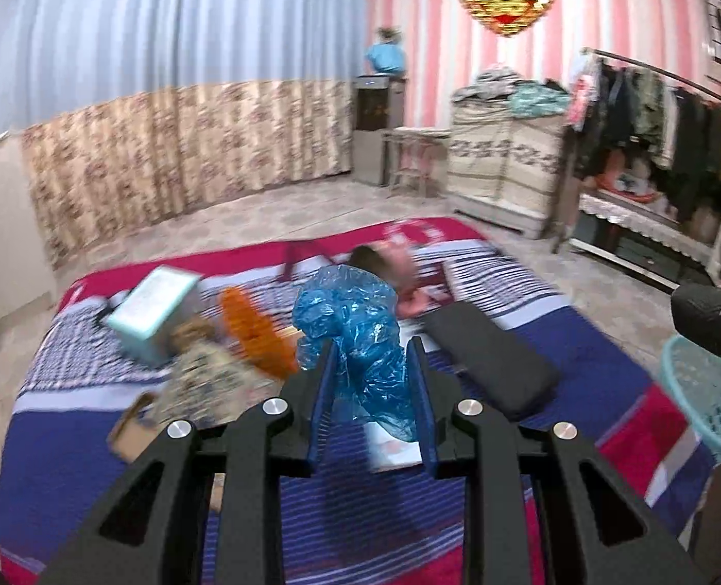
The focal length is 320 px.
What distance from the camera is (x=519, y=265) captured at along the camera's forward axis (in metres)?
0.45

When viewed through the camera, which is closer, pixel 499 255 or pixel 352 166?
pixel 499 255

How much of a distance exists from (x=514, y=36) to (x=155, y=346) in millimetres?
2683

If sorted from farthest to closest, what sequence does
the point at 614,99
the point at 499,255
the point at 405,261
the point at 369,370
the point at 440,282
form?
the point at 614,99
the point at 499,255
the point at 440,282
the point at 405,261
the point at 369,370

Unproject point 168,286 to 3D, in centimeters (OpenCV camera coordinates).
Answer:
(-21.1, -0.3, 30.3)

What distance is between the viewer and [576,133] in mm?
1349

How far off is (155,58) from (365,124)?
185.6 cm

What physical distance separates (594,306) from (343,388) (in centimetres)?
156.8

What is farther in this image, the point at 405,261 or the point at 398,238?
the point at 398,238

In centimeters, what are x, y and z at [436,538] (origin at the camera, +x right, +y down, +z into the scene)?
(4.8, 16.5, 16.0)

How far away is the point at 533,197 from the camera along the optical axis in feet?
5.57

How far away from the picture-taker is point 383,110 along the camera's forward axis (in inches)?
92.99

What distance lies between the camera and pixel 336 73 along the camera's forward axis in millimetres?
2310

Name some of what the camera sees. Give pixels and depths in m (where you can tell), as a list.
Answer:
- black flat case (485, 354): 0.288 m
- basket (711, 395)
- teal box (153, 313): 0.270 m
- black cup (709, 311)
- crumpled blue plastic bag (356, 323): 0.126 m
- bed (603, 354): 0.294 m

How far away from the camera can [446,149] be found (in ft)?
7.35

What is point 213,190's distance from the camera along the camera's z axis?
2138mm

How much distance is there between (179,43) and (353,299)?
7.692 ft

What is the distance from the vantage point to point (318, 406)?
0.261 feet
